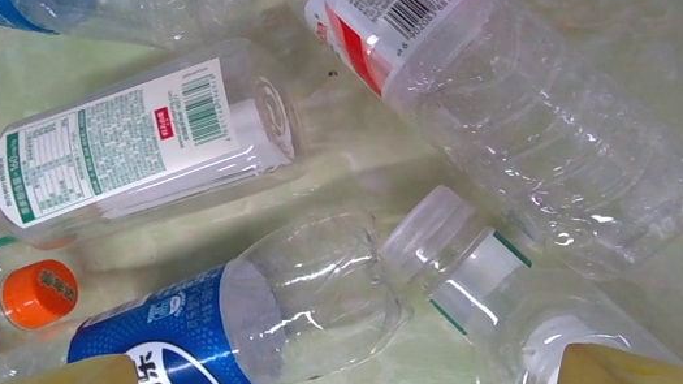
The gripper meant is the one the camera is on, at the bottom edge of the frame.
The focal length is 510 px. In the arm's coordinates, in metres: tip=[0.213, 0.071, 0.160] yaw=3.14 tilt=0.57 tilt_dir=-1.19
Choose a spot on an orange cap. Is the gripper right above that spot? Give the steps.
Orange cap: pixel (38, 293)
Spot straight below the gripper: (412, 291)
Gap right in the picture ≈ -0.174 m
Gap up in the picture ≈ -0.002 m
Picture right, in the arm's axes = (cos(yaw), sin(yaw)) = (cos(3.14), sin(3.14)) = (-1.000, 0.002)
Picture up, in the arm's axes = (-sin(yaw), cos(yaw)) = (-0.002, -1.000)
Move = gap right × picture right + gap up × picture up = -0.174 × (-1.000, 0.002) + (-0.002) × (-0.002, -1.000) = (0.174, 0.002) m
New position = tip + move = (0.213, 0.071) + (0.174, 0.002) = (0.387, 0.073) m
Distance to move = √(0.174² + 0.002²) = 0.174 m
Lined up (within 0.02 m)? 0.174 ≥ 0.02, so no
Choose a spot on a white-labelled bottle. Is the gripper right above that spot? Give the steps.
White-labelled bottle: pixel (573, 159)
Spot straight below the gripper: (412, 291)
Gap right in the picture ≈ 0.058 m
Gap up in the picture ≈ 0.046 m
Picture right, in the arm's axes = (cos(yaw), sin(yaw)) = (cos(3.14), sin(3.14)) = (-1.000, 0.002)
Picture up, in the arm's axes = (-sin(yaw), cos(yaw)) = (-0.002, -1.000)
Move = gap right × picture right + gap up × picture up = 0.058 × (-1.000, 0.002) + 0.046 × (-0.002, -1.000) = (-0.058, -0.046) m
New position = tip + move = (0.213, 0.071) + (-0.058, -0.046) = (0.155, 0.025) m
Distance to move = √((-0.058)² + (-0.046)²) = 0.074 m
Lined up (within 0.02 m)? 0.074 ≥ 0.02, so no
